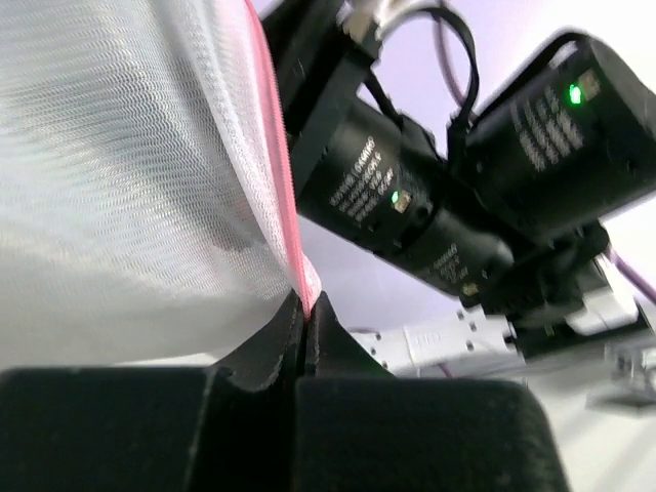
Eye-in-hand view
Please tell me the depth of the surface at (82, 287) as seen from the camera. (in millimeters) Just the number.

169

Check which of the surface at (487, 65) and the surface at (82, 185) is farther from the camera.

surface at (487, 65)

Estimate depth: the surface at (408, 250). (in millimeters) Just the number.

177

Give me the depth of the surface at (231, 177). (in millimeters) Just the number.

154

